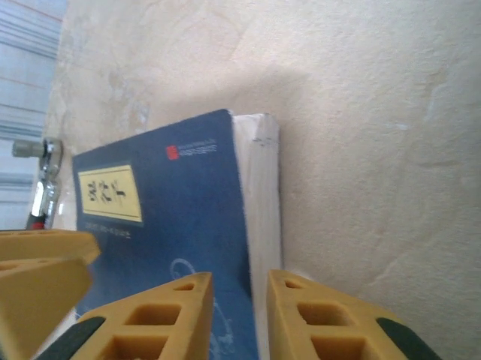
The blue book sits 2.0 inches from the gripper's fingertips.
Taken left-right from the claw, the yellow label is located 3.1 inches left.
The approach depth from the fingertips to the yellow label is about 3.2 inches.
